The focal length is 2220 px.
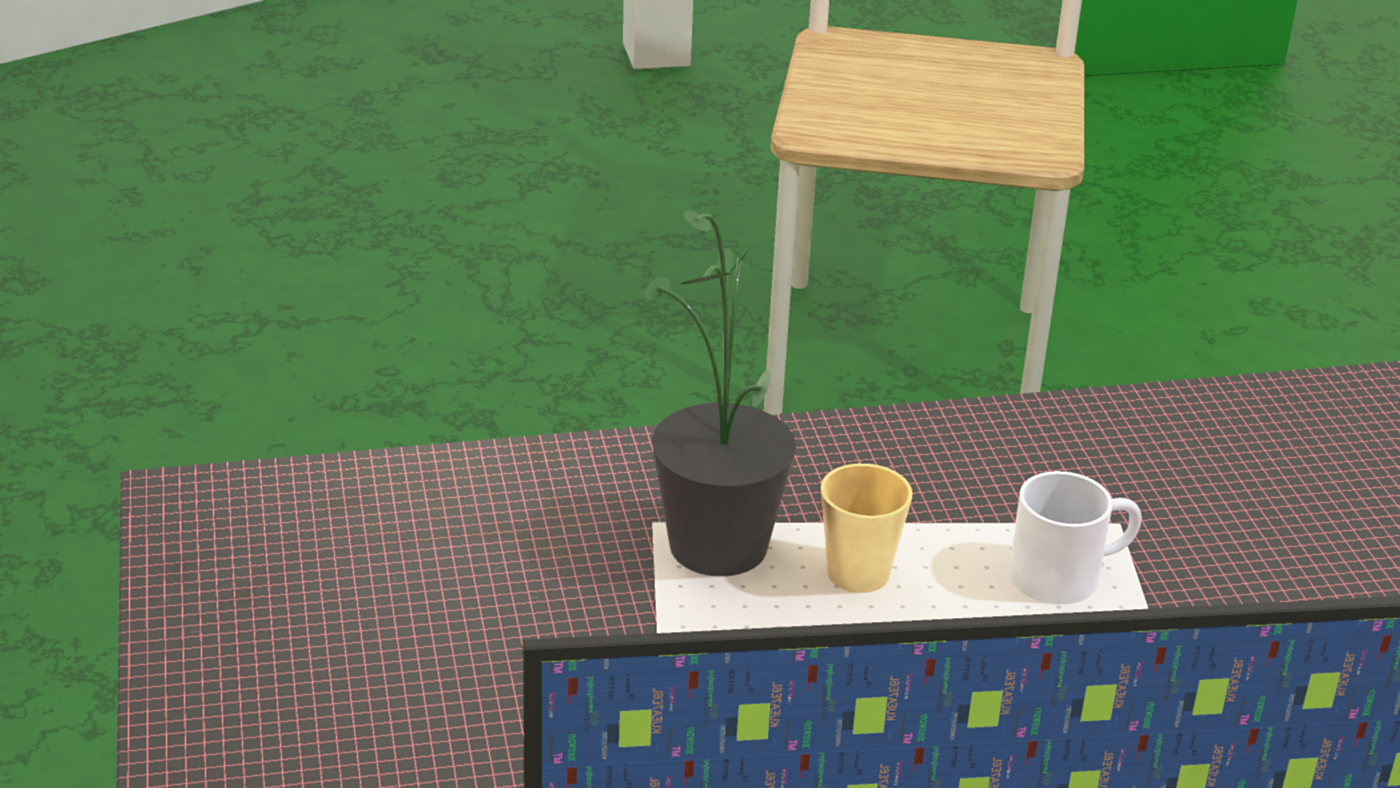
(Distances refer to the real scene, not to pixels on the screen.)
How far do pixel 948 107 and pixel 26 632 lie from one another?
1.47 metres

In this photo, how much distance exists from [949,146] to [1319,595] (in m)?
1.30

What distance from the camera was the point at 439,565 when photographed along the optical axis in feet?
6.33

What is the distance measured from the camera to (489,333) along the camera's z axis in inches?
138.76

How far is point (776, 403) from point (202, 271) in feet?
3.29

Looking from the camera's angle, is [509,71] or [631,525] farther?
[509,71]

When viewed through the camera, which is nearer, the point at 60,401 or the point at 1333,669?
the point at 1333,669

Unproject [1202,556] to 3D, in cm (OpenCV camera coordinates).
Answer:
(44.9, 14.5, 198.3)

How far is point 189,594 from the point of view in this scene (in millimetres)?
1884

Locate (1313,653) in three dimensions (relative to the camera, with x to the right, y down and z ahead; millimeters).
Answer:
(322, 136, 1164)

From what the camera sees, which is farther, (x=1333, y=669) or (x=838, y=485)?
(x=838, y=485)

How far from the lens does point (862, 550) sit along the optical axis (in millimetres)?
1884

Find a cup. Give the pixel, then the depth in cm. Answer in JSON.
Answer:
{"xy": [863, 524], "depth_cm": 186.4}

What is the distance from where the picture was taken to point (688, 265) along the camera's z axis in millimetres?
3725

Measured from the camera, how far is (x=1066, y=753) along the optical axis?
118.3 cm

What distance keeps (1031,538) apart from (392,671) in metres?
0.55

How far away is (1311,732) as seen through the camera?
1196 millimetres

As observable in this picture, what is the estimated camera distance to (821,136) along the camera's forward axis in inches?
123.32
